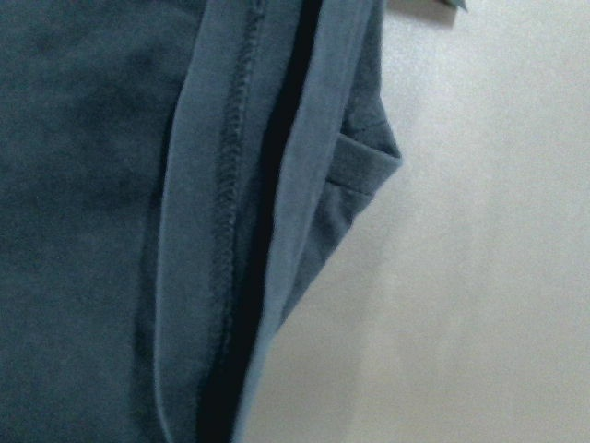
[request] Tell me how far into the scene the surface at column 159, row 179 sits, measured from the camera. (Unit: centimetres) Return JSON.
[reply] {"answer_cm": 14.9}
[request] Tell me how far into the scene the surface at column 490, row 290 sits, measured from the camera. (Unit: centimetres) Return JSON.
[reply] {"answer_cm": 16.7}
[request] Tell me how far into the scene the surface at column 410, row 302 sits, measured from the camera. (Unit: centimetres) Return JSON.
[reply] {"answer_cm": 16.0}
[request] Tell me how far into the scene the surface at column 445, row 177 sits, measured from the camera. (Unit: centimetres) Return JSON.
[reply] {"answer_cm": 16.3}
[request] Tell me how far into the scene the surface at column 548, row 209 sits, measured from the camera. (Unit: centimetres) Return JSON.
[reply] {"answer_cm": 17.3}
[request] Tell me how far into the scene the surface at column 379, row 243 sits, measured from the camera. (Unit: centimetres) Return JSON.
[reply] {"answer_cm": 15.7}
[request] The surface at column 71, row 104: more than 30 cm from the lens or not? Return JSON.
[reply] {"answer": false}
